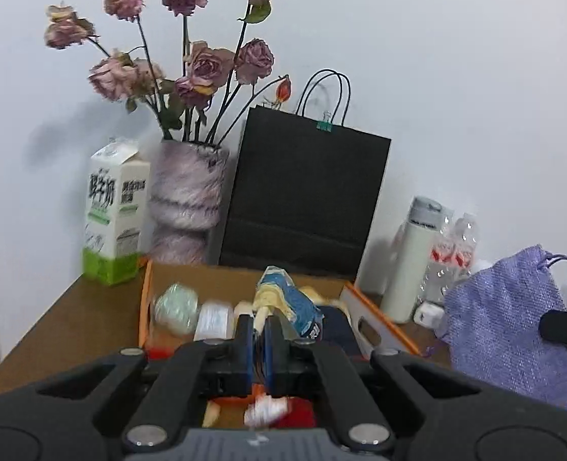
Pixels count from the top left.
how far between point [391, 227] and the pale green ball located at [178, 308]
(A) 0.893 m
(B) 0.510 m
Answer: (B)
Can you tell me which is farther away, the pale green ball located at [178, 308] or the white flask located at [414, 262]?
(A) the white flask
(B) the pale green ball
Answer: (A)
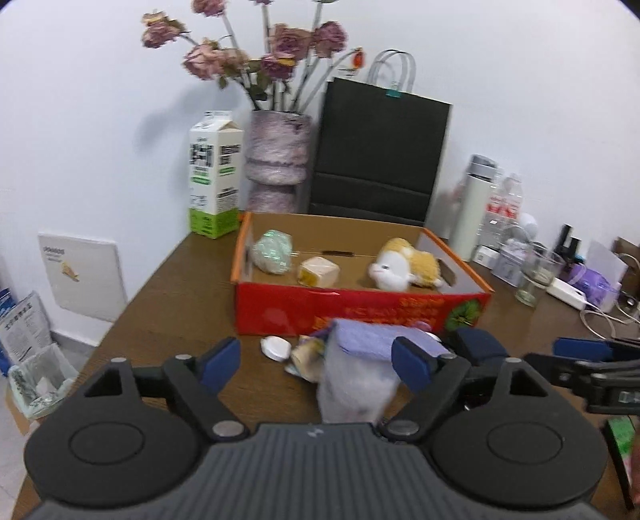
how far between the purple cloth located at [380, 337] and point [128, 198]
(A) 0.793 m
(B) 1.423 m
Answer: (A)
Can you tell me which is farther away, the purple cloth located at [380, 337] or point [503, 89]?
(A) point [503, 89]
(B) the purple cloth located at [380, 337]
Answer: (A)
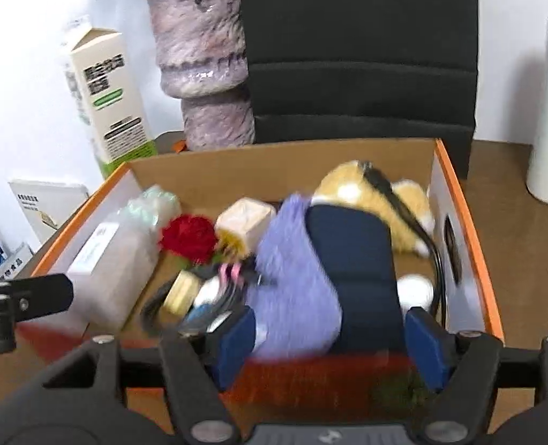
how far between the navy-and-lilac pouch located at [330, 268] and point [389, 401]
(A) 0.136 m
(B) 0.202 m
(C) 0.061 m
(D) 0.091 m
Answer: (D)
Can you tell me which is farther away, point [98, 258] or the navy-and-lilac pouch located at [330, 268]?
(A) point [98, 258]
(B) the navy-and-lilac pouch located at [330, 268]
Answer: (A)
